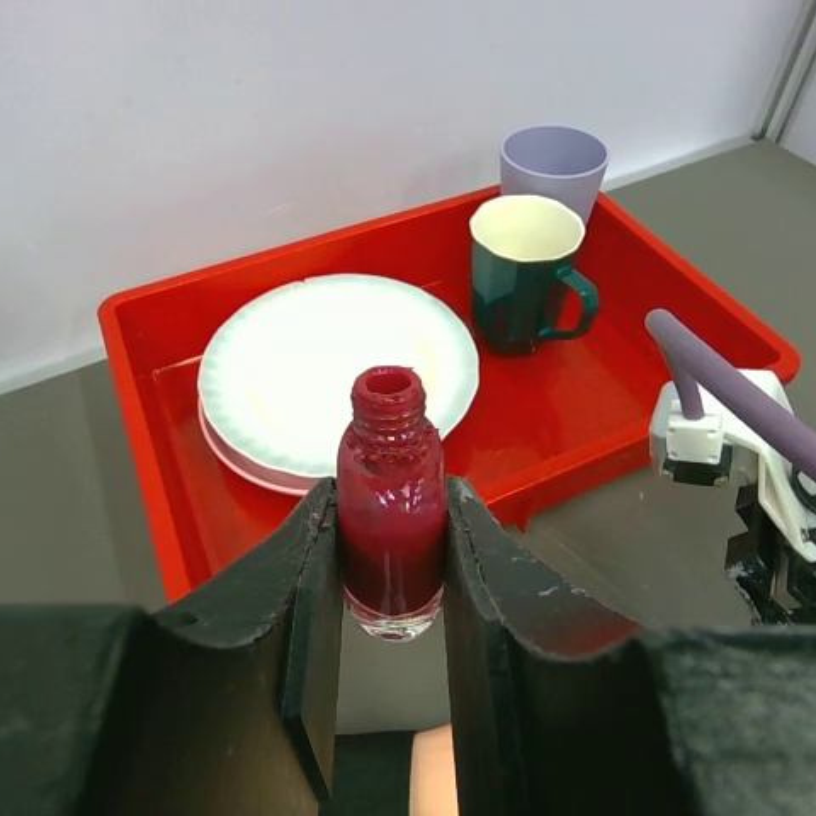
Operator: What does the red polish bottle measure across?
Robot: 1.9 centimeters
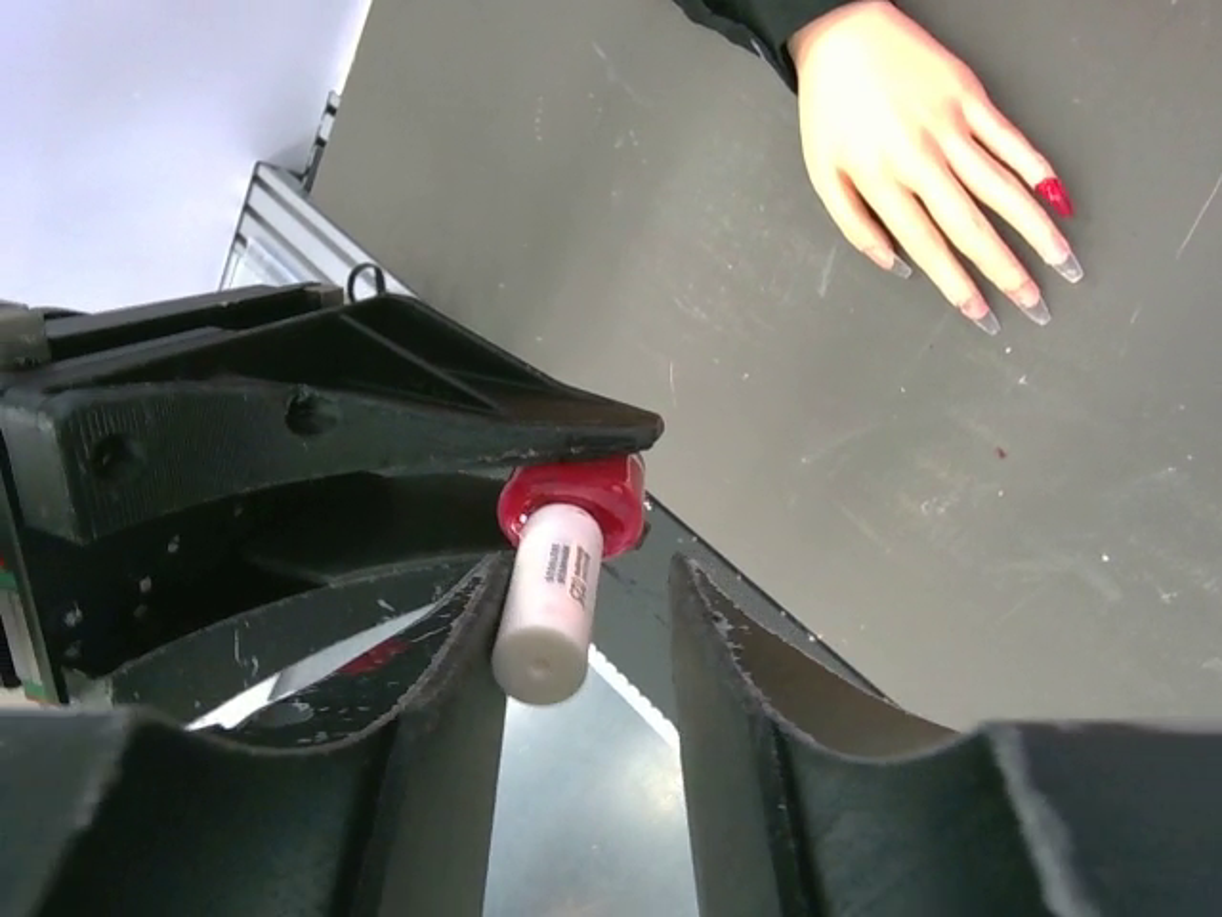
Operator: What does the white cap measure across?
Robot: 1.4 centimeters
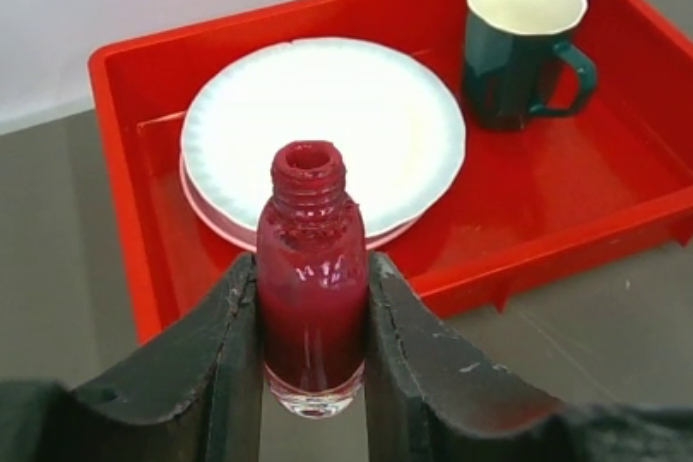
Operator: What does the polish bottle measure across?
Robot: 1.9 centimeters
